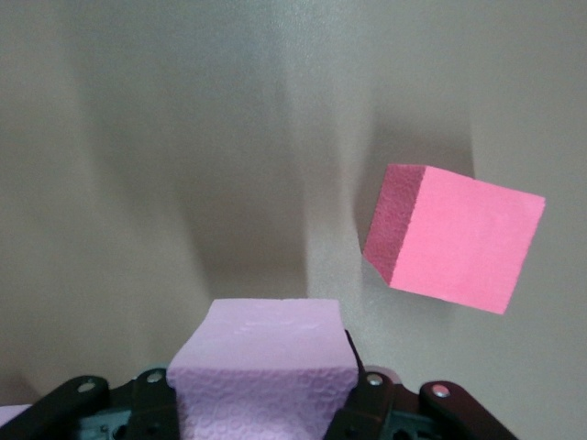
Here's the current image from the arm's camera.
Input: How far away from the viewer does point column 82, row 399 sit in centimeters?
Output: 10.1
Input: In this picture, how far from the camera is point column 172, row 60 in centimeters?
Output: 20.1
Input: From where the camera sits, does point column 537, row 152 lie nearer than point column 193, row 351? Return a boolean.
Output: false
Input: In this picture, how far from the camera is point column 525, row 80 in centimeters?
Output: 20.9
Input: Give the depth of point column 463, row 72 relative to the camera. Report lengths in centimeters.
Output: 20.8
